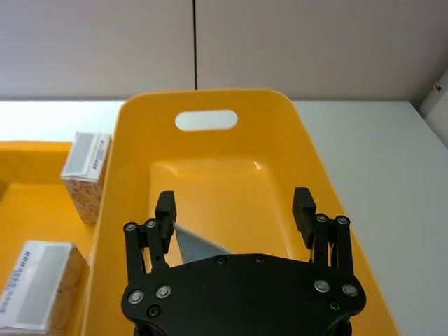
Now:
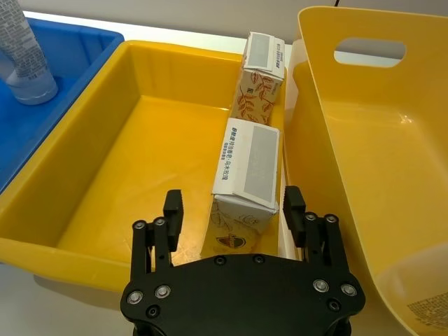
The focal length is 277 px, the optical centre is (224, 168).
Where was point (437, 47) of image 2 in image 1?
[260, 110]
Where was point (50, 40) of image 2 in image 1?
out of view
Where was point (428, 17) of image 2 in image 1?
[241, 91]
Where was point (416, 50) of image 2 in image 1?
[244, 113]
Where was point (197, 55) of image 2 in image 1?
[44, 150]
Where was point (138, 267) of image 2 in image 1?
on the gripper
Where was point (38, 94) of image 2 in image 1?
out of view
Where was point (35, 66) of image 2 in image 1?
out of view
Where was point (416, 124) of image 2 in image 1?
[266, 169]
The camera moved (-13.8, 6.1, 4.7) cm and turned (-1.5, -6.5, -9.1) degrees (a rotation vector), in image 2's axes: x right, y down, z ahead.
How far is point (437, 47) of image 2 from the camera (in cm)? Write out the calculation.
In image 1: (260, 110)
Lens distortion: small
Without the rotation = (260, 110) rotated by (1.5, 6.5, 9.1) degrees = (302, 110)
Parallax in x = 302 - 437 = -135 px
Pixels from centre = 302 - 224 = 78 px
Depth = (focal length * move right - pixels from centre * move ahead) / parallax = (277 * (-13.8) - 78 * 4.7) / (-135) = (-3822.6 - 366.6) / (-135) = -4189.2 / (-135) = 31.0 cm
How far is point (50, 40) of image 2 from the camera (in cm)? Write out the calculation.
In image 1: out of view, so can't triangulate
Depth by eye ~ 31.8 cm
